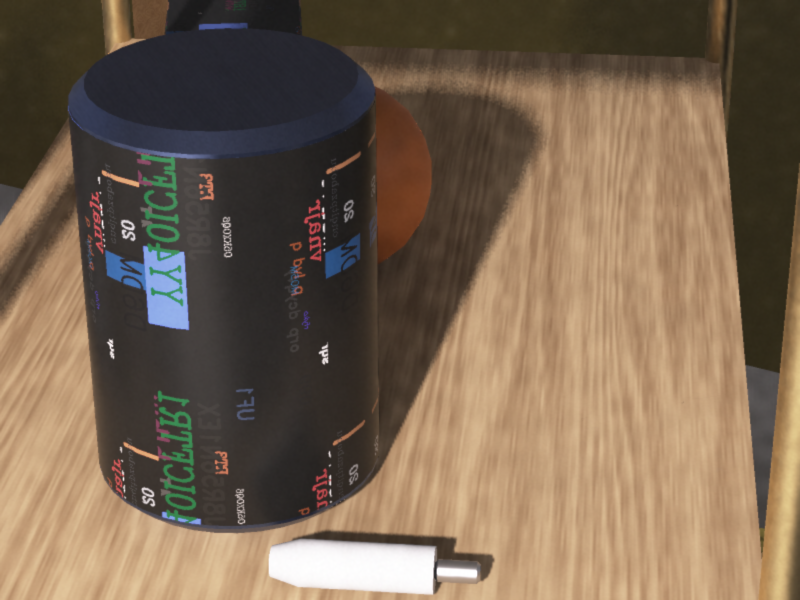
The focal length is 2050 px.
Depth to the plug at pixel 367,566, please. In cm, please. Roughly 48.9 centimetres from the viewpoint.
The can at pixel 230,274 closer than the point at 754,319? Yes.
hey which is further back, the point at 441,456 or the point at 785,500 My answer is the point at 441,456.
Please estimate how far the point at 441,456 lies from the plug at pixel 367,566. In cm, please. It comes to 6.6 centimetres.
